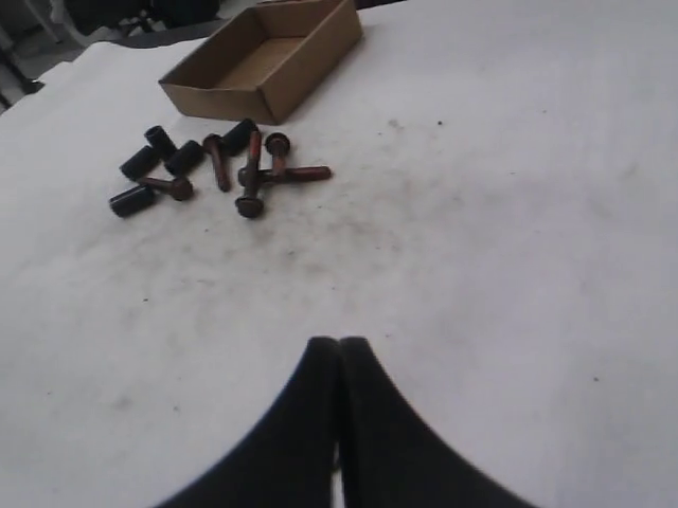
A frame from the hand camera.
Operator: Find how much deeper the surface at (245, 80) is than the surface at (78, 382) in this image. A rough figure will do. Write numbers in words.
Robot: Twenty-three centimetres.
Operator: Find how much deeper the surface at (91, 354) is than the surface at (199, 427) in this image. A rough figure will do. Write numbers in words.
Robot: Six centimetres.
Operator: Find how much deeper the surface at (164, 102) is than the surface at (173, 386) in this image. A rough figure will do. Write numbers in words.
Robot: Twenty-eight centimetres.
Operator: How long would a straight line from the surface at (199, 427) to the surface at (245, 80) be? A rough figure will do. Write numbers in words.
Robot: Thirty-seven centimetres.
